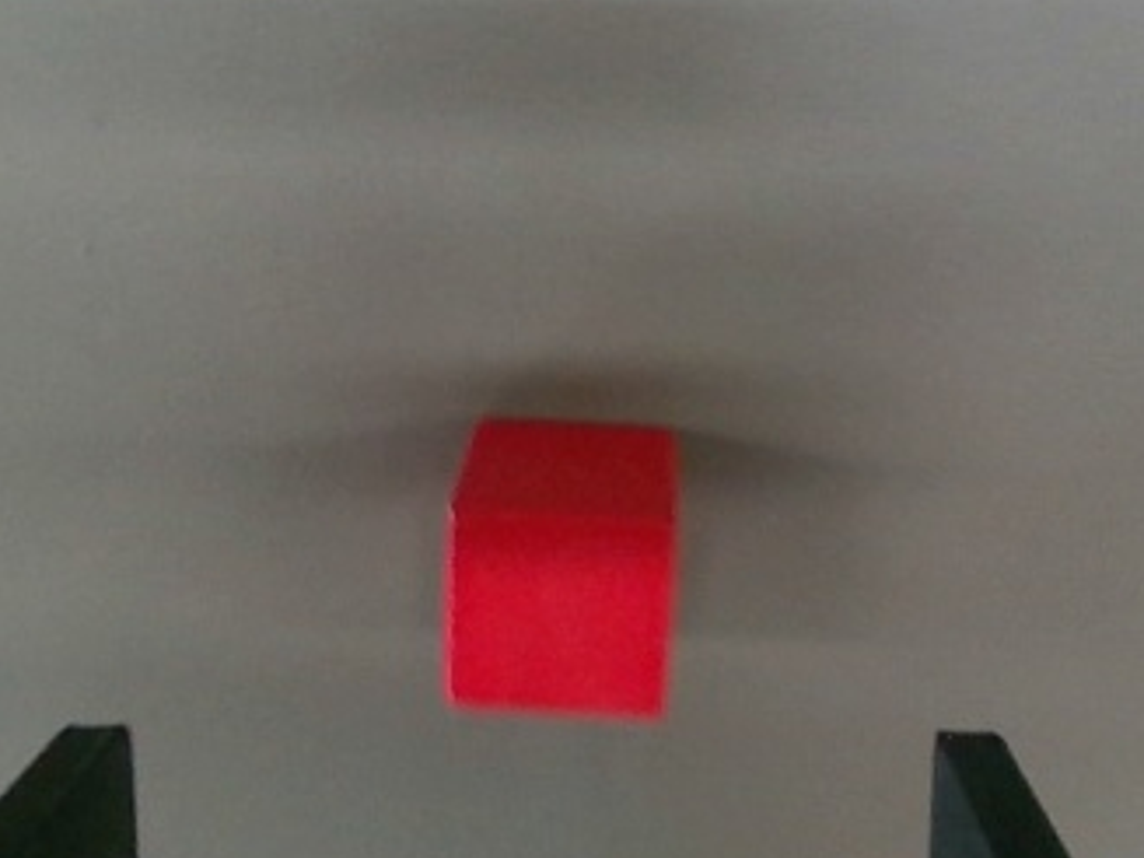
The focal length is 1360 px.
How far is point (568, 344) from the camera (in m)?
0.325
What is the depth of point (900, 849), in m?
0.364
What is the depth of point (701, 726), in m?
0.355
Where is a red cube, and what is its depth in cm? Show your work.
Location: (565, 614)
Opposite edges: (552, 716), (571, 423)
Size in pixels = √((571 − 552)² + (716 − 423)²) = 294 px
Real size ≈ 6.7 cm
Depth = focal length × real size / size in pixels = 1360 × 6.7 / 294 = 31.0 cm
